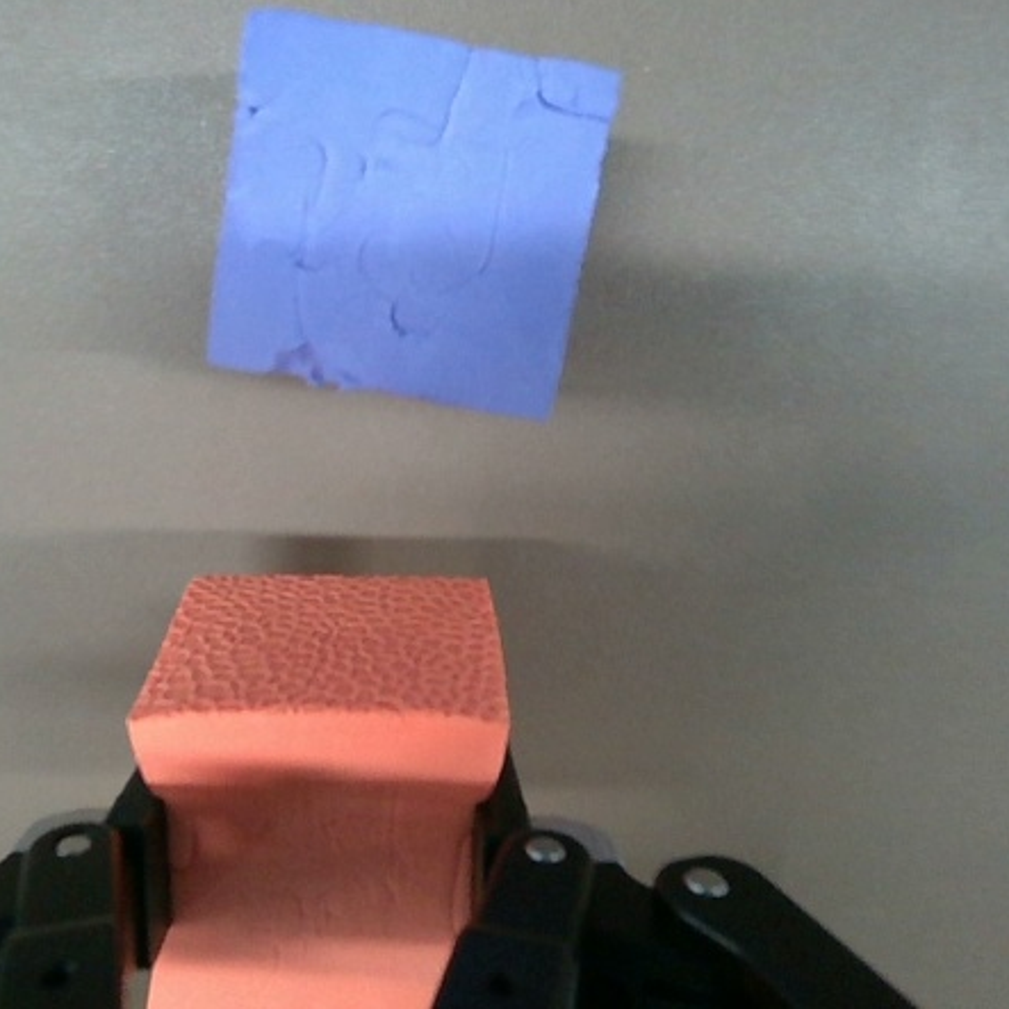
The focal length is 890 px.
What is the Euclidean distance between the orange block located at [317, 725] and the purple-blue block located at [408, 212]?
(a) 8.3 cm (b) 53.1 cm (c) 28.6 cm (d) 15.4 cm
(a) 8.3 cm
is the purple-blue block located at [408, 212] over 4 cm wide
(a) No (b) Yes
(b) Yes
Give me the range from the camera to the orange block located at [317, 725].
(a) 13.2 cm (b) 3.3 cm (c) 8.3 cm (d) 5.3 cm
(a) 13.2 cm
